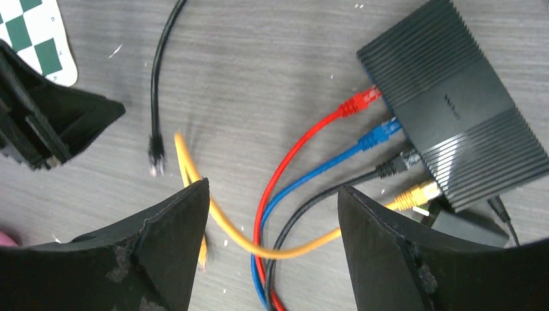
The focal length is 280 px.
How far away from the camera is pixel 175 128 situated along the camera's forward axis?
0.975ft

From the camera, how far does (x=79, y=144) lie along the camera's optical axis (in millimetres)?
249

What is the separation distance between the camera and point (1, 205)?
1.389 feet

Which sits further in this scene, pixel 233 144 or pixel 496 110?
pixel 233 144

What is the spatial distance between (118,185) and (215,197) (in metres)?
0.135

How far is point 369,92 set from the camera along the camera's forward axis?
21.4cm

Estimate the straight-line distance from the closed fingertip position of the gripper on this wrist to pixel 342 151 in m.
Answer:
0.118

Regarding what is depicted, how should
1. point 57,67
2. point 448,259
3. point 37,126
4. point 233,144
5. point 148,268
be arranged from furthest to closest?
point 57,67 → point 233,144 → point 37,126 → point 148,268 → point 448,259

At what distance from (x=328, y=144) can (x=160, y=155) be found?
184 mm

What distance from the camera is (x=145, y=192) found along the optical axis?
0.328 m

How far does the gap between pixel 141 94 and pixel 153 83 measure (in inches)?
0.91

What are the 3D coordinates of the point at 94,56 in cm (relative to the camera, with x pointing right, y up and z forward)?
(-20.4, 11.3, 31.1)

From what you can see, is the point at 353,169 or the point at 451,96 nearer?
the point at 451,96

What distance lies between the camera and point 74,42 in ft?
1.040

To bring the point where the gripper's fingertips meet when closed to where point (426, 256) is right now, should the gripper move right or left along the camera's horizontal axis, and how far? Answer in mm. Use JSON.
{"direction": "right", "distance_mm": 36}

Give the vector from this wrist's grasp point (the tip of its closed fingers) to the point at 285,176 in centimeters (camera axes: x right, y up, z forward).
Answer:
(1.2, -0.2, 12.0)

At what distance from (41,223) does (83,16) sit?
29.8 cm

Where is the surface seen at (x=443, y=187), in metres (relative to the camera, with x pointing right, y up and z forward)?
(0.122, -0.023, 0.203)

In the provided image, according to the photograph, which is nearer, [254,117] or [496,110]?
[496,110]

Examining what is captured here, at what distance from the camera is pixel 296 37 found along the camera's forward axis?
24.0cm

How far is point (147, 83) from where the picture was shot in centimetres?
29.7

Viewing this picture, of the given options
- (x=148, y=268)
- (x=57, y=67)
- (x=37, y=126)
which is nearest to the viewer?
(x=148, y=268)

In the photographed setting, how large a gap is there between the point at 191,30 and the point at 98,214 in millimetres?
264

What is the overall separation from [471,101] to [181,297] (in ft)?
0.685

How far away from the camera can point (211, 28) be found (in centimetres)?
26.2

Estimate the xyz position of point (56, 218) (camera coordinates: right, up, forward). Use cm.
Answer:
(-31.0, -8.7, 39.0)

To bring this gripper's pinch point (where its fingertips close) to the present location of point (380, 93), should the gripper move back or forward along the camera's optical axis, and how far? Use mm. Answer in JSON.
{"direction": "forward", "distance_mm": 61}
